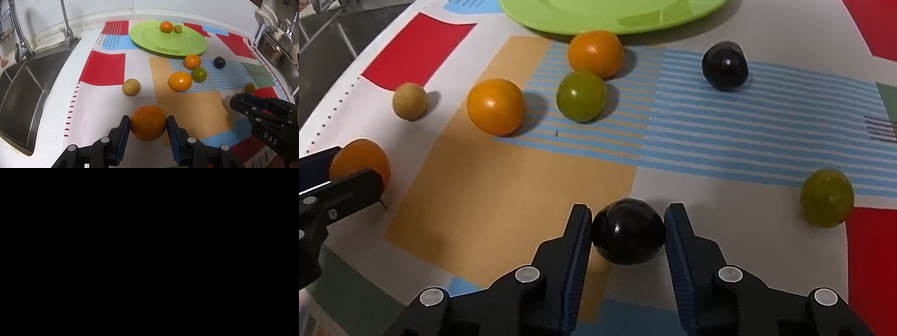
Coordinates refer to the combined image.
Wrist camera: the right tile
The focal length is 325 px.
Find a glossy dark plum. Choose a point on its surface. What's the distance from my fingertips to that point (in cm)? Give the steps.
Where the fingertips would meet: pixel (629, 214), depth ≈ 12.9 cm
Glossy dark plum: pixel (628, 230), depth ≈ 10.5 cm
Forward = object depth - fingertip depth = 10.5 - 12.9 = -2.4 cm
Right of the fingertips ≈ -0.1 cm
Down from the fingertips ≈ -0.1 cm
Straight-line distance = √(forward² + right² + down²) = √((-2.4)² + (-0.1)² + (-0.1)²) = 2.4 cm
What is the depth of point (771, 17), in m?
0.246
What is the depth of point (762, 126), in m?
0.173
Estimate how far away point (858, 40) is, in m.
0.226
